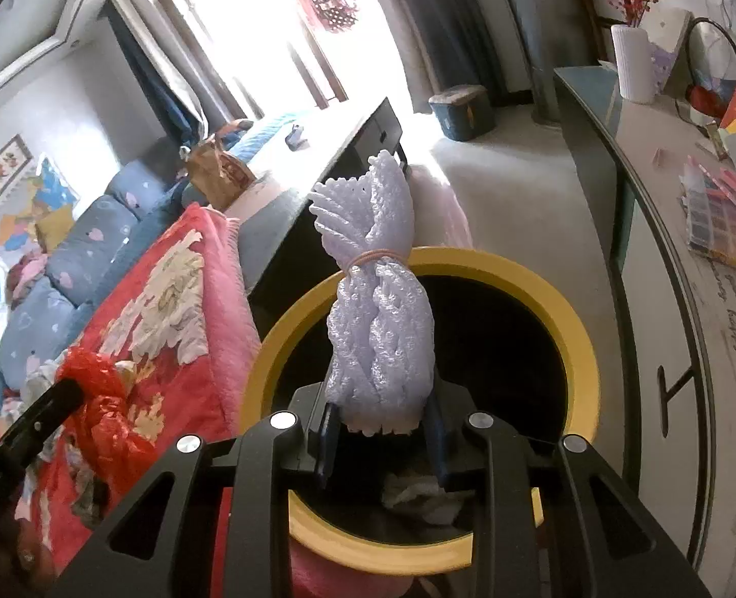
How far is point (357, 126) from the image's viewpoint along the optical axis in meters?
1.011

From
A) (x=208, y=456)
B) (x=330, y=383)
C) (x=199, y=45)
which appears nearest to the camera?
(x=208, y=456)

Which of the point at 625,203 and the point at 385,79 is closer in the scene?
the point at 625,203

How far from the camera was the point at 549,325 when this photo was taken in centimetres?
21.4

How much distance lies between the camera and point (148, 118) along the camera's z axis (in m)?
2.311

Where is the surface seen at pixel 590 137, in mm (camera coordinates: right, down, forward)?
(527, -379, 532)

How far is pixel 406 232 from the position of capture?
0.143m

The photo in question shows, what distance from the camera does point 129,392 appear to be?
26.5cm

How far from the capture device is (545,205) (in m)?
0.960

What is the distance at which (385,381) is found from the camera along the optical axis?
0.086m

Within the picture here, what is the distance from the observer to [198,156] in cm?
90.3

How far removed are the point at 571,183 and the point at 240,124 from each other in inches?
93.11

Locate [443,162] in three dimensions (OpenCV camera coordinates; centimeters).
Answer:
(37.4, -67.7, 142.5)

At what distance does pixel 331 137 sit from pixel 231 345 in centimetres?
96.8

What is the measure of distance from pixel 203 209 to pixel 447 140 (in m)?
1.401

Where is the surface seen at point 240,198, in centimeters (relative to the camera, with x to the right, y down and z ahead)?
(-45.2, -35.1, 100.8)

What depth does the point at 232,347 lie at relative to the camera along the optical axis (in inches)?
12.08

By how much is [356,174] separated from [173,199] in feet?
5.554

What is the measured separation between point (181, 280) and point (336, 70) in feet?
7.682

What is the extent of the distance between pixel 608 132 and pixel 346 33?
265.9cm

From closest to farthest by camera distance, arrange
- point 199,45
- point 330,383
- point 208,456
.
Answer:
point 208,456 < point 330,383 < point 199,45

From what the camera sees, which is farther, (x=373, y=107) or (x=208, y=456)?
(x=373, y=107)

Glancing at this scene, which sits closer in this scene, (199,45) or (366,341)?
(366,341)
